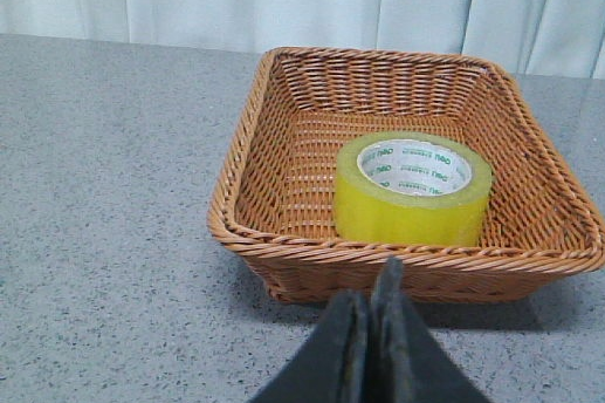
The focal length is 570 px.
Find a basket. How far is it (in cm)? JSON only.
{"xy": [316, 97], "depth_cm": 59.6}
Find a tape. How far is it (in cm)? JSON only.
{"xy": [389, 170], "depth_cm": 44.3}
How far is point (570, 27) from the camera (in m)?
0.77
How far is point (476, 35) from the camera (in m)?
0.76
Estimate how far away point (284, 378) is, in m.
0.08
